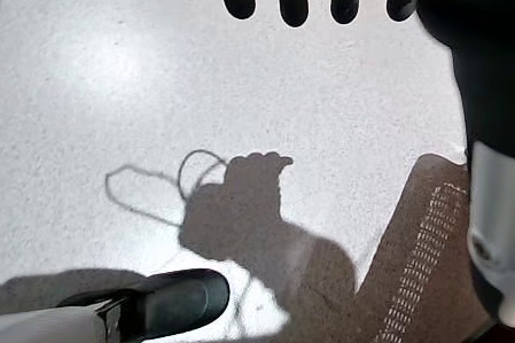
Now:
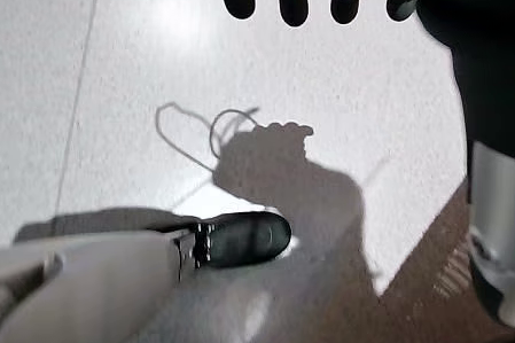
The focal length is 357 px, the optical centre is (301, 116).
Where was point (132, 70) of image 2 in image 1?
[38, 134]
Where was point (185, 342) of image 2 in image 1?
out of view
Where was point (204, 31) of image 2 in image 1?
[118, 83]
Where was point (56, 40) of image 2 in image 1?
out of view
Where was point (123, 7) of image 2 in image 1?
[23, 68]
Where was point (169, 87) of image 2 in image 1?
[82, 147]
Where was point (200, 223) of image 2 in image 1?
[128, 290]
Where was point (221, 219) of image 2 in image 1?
[153, 283]
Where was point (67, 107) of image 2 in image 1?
out of view
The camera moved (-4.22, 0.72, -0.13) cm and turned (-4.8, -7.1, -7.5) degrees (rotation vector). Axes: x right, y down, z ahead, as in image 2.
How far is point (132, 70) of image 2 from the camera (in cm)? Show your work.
Same point in image 1: (38, 134)
Lens distortion: small
With the camera's turn undone = (38, 134) rotated by (4.8, 7.1, 7.5) degrees = (102, 75)
Shift in x = 102 - 132 = -30 px
Pixels from centre = 102 - 301 = -199 px
Depth = (focal length * move right - pixels from centre * move ahead) / shift = (357 * (-4.22) - (-199) * (-0.13)) / (-30) = (-1506.54 - 25.87) / (-30) = -1532.41 / (-30) = 51.1 cm
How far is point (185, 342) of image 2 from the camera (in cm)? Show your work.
Same point in image 1: out of view, so can't triangulate
Depth ≈ 46.1 cm
